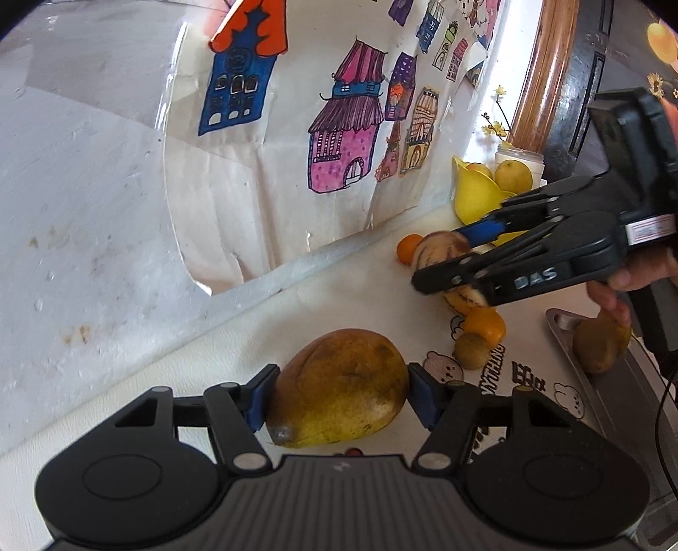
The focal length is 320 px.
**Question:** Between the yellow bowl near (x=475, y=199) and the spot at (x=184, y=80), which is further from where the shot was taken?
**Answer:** The yellow bowl near (x=475, y=199)

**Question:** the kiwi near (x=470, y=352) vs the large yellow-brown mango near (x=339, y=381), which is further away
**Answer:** The kiwi

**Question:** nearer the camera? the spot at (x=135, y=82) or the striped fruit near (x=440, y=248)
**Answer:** The spot at (x=135, y=82)

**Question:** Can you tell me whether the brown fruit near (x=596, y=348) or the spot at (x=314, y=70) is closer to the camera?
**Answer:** The spot at (x=314, y=70)

